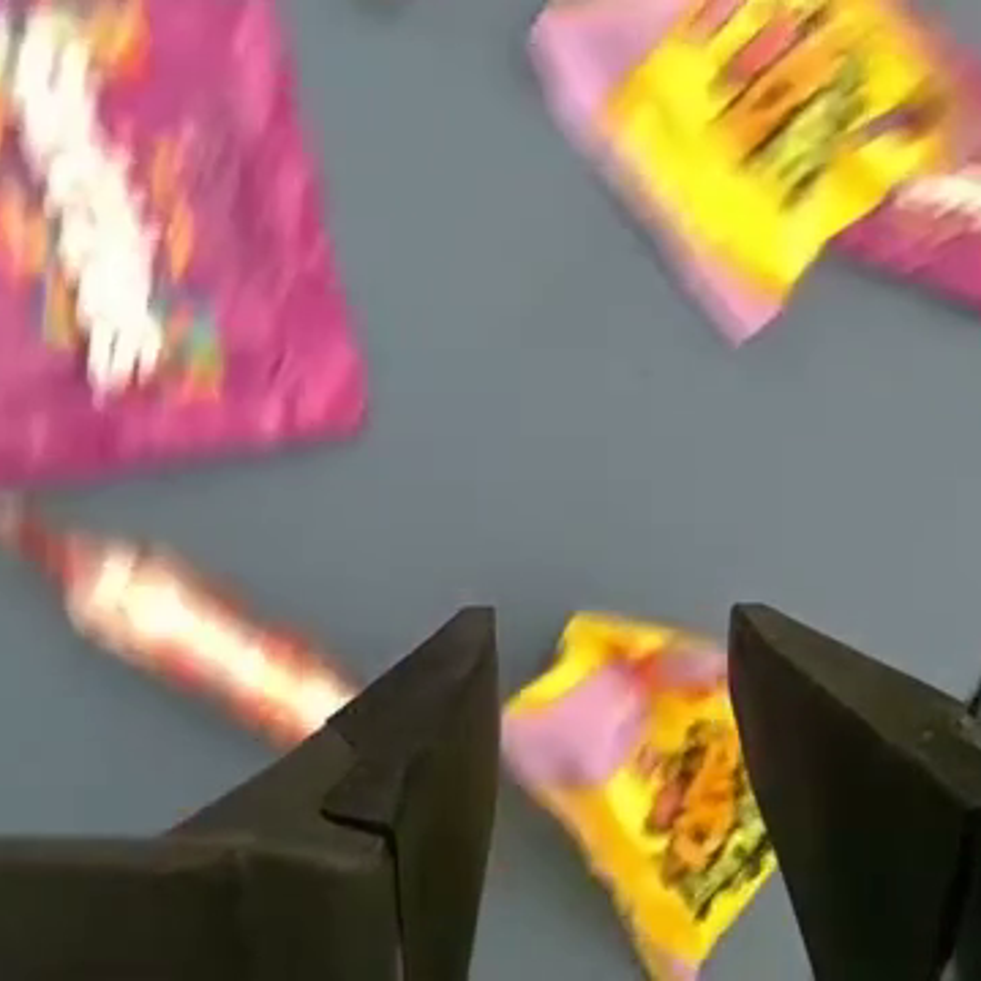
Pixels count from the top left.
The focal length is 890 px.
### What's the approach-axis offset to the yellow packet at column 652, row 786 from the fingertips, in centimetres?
3

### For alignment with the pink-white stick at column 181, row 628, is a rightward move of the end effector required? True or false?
False.

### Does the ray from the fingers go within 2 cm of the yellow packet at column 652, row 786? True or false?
False.

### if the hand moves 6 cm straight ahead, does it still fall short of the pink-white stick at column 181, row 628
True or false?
False.

